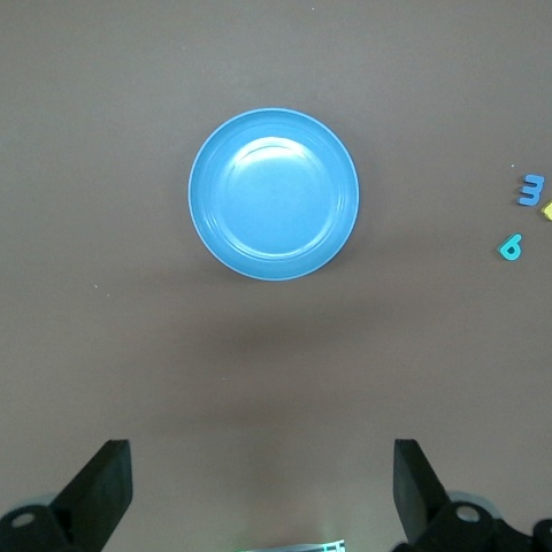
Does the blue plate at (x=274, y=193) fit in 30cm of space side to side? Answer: yes
